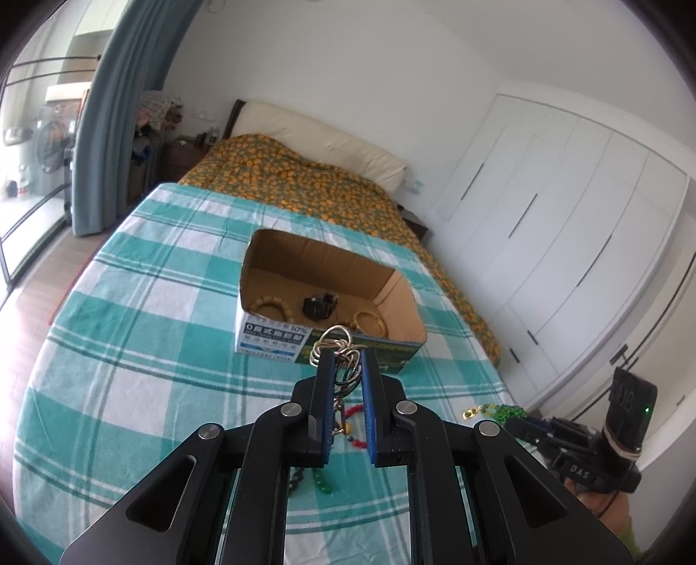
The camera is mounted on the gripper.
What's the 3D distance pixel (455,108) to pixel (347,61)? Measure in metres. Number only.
1.258
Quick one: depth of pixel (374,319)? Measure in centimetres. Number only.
53.2
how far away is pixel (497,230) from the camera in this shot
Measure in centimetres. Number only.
214.5
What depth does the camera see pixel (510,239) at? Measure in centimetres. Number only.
200.6
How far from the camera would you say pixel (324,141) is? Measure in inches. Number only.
83.1
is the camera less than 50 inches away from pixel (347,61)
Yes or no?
No.
